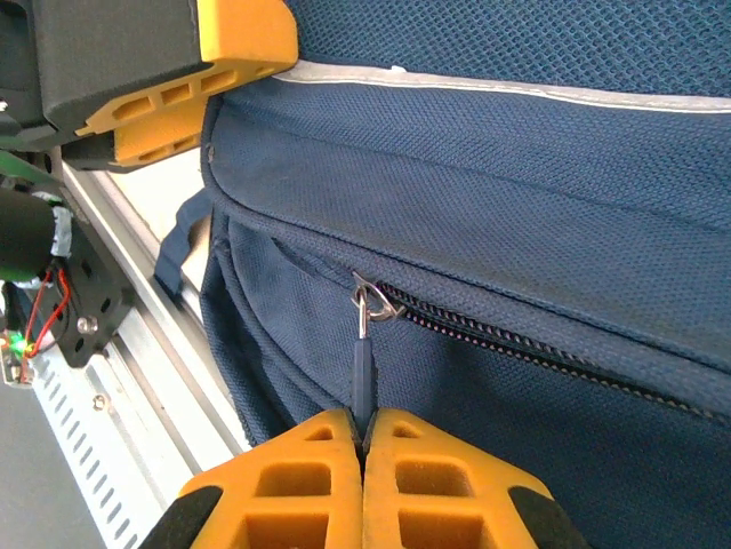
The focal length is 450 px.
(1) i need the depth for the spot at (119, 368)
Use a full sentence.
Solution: The picture puts the spot at (119, 368) at a depth of 287 mm.
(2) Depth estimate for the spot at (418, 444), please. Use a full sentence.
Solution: The spot at (418, 444) sits 76 mm from the camera.
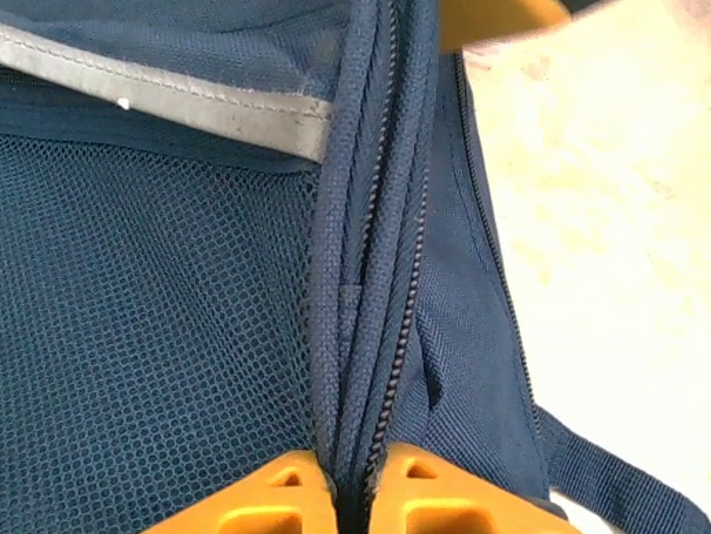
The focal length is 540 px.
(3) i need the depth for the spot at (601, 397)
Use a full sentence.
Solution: The picture puts the spot at (601, 397) at a depth of 235 mm.
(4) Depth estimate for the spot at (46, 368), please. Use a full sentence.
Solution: The spot at (46, 368) sits 132 mm from the camera.
